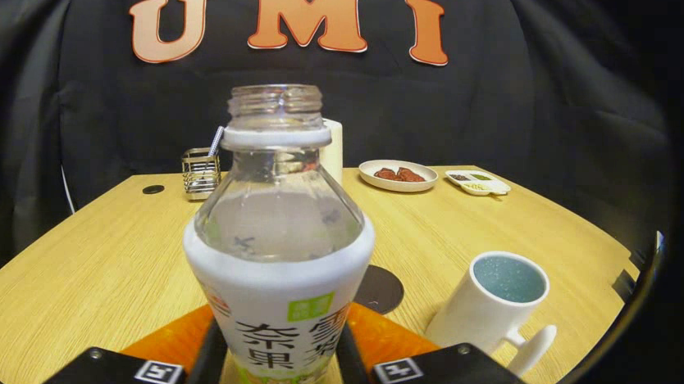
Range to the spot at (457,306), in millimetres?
162 millimetres

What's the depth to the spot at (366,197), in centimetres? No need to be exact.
51 centimetres

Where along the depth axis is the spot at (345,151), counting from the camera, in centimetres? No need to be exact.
78 centimetres

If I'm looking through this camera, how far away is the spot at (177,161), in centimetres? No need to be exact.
65 centimetres

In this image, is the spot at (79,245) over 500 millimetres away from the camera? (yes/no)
no

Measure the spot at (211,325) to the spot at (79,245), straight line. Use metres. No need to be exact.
0.36 metres

